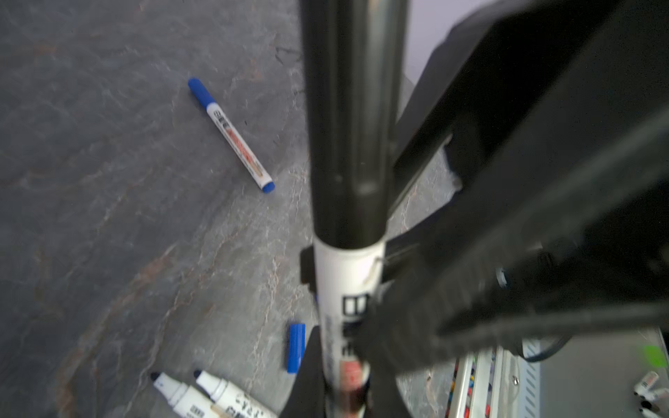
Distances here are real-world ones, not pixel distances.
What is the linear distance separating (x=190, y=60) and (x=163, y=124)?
9.2 cm

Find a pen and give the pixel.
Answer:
(347,282)

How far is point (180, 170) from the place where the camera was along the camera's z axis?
0.709 ft

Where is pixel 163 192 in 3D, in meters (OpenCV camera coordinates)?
(-0.151, -0.011, 0.203)

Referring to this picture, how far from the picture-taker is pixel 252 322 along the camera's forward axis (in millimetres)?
196

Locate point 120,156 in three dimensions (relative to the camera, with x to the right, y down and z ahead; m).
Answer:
(-0.184, -0.039, 0.198)

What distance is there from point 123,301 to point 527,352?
1.539 ft

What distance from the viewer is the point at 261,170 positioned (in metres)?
0.240

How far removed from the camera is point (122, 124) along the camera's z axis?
0.685 feet

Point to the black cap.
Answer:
(351, 126)

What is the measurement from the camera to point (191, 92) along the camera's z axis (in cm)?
25.2

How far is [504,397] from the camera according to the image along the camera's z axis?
287 mm

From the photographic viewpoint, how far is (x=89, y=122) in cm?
19.8

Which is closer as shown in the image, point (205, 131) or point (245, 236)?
point (245, 236)

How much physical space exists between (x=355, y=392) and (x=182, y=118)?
0.270m

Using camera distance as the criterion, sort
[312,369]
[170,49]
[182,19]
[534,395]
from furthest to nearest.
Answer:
1. [534,395]
2. [182,19]
3. [170,49]
4. [312,369]

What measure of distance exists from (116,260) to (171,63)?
0.654 feet

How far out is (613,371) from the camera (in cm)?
42.0

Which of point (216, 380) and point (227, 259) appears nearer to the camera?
point (216, 380)
